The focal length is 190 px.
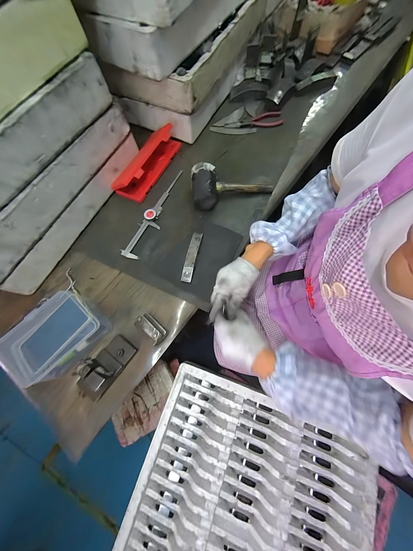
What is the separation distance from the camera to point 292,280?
42.9 cm

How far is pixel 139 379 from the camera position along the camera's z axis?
17.66 inches

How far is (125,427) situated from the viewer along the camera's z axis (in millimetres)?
761

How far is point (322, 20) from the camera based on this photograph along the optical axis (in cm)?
73.5

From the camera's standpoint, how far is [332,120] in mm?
690

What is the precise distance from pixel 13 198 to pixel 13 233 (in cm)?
7.2

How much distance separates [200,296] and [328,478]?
0.566 m

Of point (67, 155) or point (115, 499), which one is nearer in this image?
point (67, 155)

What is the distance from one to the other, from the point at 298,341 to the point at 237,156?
0.601 metres

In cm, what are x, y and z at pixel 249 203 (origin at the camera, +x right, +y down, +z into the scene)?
(13.1, -21.9, 58.4)

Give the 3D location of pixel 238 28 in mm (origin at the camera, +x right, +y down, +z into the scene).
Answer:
(99, -764, 599)

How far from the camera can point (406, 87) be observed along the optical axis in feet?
0.605

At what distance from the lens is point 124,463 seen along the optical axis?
1.177 m

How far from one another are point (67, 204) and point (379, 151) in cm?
61.6

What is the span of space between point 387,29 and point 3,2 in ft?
4.536

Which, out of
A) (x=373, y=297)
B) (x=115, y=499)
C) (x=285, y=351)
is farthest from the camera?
(x=115, y=499)

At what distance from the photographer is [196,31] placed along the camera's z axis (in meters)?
0.497

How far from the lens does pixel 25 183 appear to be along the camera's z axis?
15.88 inches

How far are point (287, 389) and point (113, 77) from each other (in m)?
0.894

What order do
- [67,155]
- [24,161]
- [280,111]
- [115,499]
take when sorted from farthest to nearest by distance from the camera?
[115,499] > [280,111] > [67,155] > [24,161]

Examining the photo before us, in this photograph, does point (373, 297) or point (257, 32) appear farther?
point (257, 32)

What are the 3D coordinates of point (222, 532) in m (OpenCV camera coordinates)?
(0.041, 0.639, 0.481)

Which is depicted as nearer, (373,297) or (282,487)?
(373,297)
